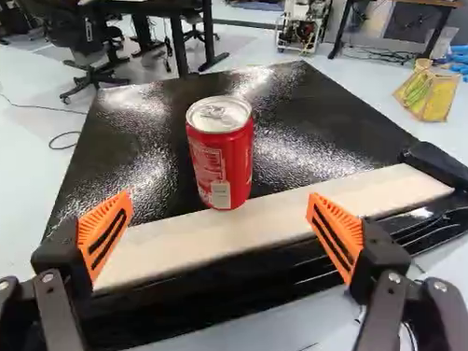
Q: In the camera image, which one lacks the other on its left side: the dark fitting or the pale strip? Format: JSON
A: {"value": "the pale strip"}
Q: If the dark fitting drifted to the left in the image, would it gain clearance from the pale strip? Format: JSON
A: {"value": "no"}
